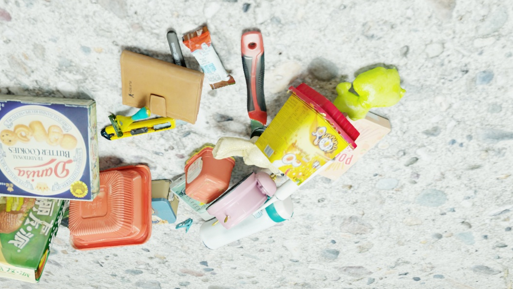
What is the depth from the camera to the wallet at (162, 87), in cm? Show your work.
Opposite edges: (121, 75), (201, 97)
Real span parallel to the image plane ≈ 13.3 cm
Apparent span = √((201 - 121)² + (97 - 75)²) = 83 px
Focal length ≈ 440 px
Distance = focal length · real span / apparent span = 440 · 13.3 / 83 = 70.5 cm
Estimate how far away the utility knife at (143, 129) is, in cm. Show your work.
Opposite edges: (100, 133), (175, 119)
Real span parallel to the image plane ≈ 13.8 cm
Apparent span = √((175 - 100)² + (133 - 119)²) = 76 px
Distance = focal length · real span / apparent span = 440 · 13.8 / 76 = 79.9 cm
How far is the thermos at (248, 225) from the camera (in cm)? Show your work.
Opposite edges: (200, 238), (293, 207)
Real span parallel to the image plane ≈ 21.3 cm
Apparent span = √((293 - 200)² + (238 - 207)²) = 98 px
Distance = focal length · real span / apparent span = 440 · 21.3 / 98 = 95.6 cm
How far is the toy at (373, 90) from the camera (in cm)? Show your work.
Opposite edges: (334, 105), (399, 76)
Real span parallel to the image plane ≈ 11.0 cm
Apparent span = √((399 - 334)² + (105 - 76)²) = 71 px
Distance = focal length · real span / apparent span = 440 · 11.0 / 71 = 68.2 cm
